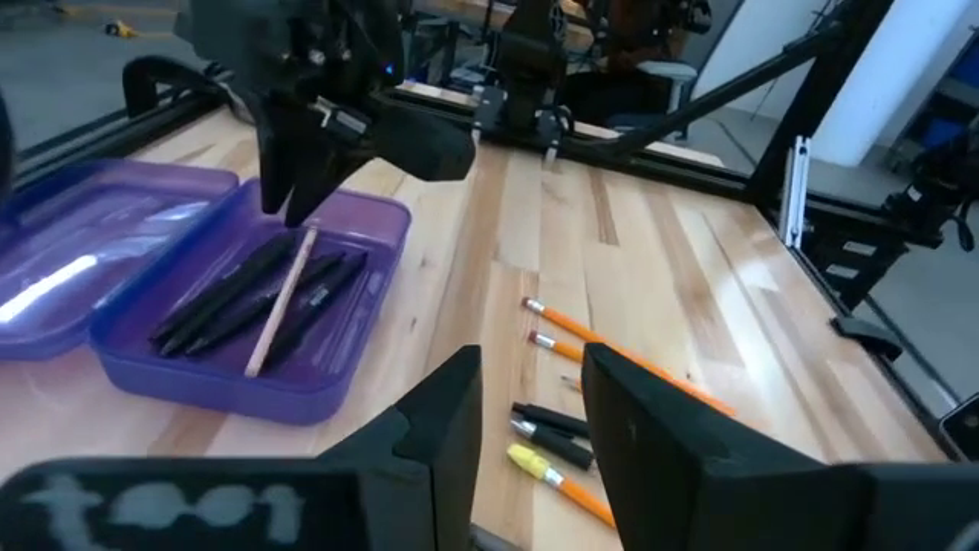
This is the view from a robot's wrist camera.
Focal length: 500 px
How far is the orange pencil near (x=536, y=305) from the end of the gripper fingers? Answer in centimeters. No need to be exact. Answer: Looks like 30cm.
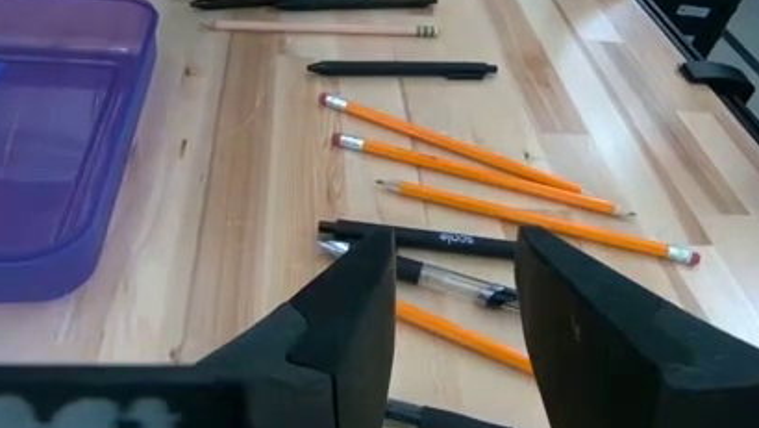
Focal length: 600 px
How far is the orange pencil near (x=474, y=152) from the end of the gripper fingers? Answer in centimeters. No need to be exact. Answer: Looks like 27cm.
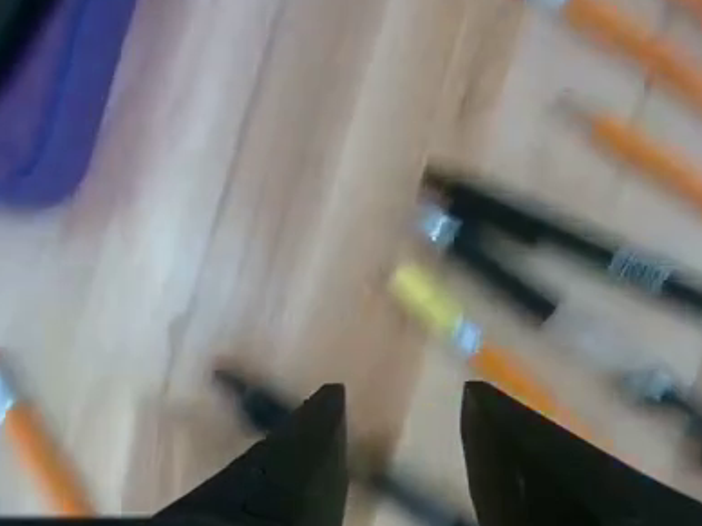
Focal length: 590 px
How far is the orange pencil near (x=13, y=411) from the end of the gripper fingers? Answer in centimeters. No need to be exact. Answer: Looks like 14cm.
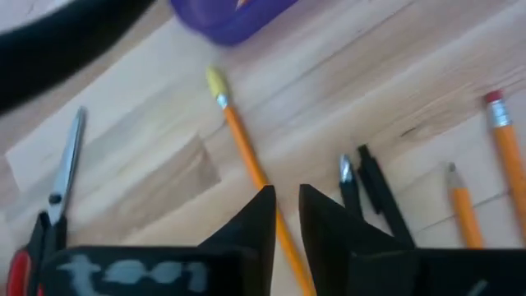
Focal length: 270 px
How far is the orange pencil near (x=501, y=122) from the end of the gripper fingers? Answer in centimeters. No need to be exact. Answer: Looks like 13cm.
